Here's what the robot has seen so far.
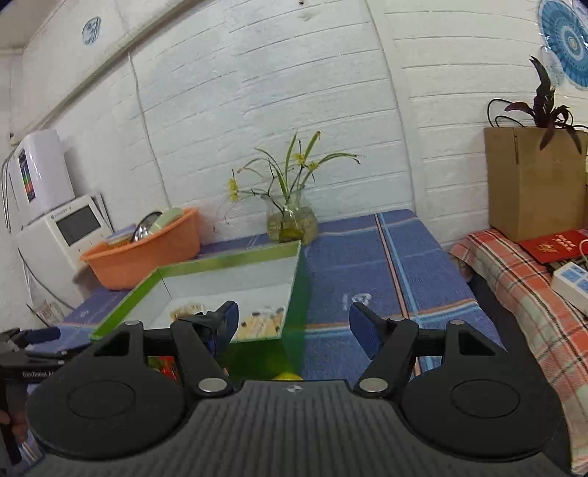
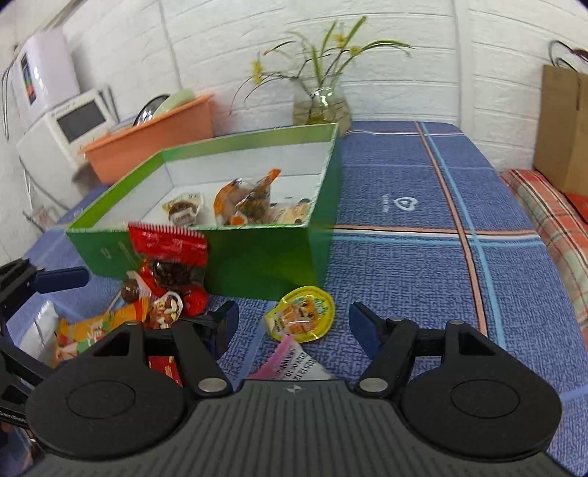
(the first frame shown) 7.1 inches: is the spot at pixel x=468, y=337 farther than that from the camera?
No
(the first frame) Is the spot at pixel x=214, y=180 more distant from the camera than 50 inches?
No
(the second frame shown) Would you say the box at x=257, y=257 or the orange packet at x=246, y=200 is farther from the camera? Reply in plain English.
the orange packet
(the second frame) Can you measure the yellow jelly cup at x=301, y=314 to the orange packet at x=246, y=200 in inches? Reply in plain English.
Somewhere around 4.2 inches.
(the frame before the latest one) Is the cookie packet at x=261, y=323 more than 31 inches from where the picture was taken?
No
